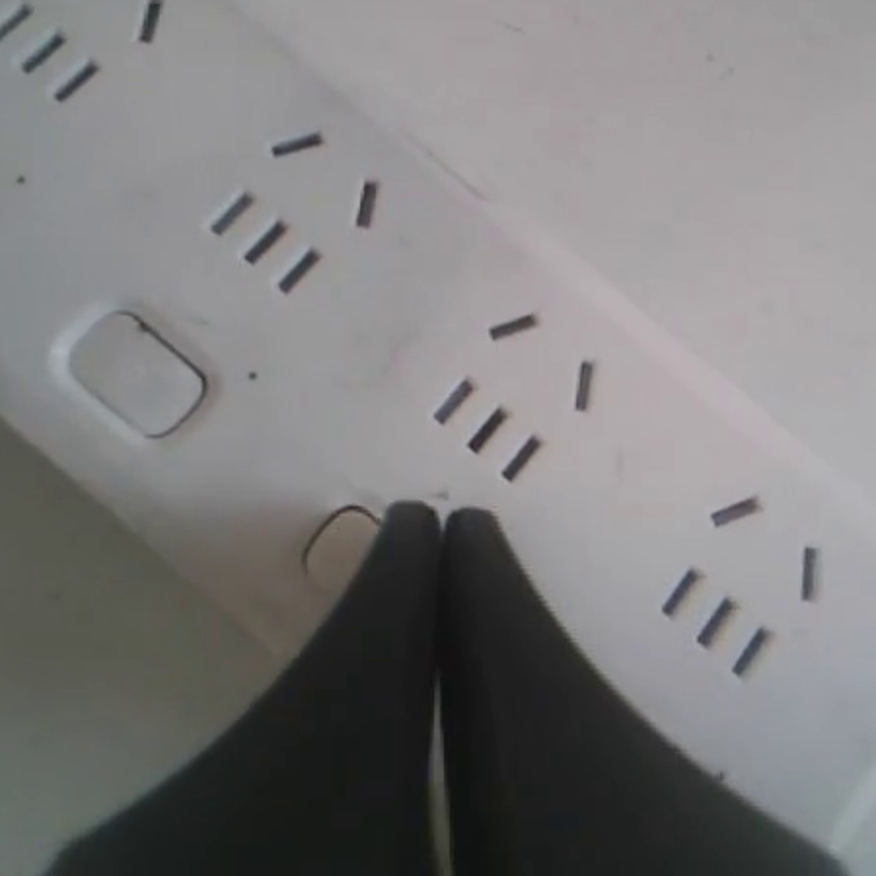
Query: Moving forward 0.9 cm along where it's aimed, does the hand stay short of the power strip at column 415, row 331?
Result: yes
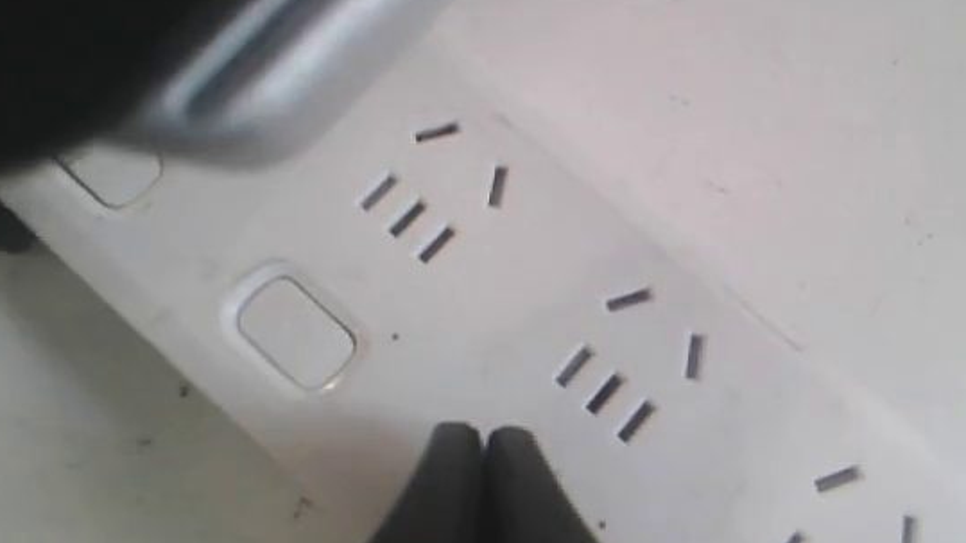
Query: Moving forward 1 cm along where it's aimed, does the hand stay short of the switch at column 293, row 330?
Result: yes
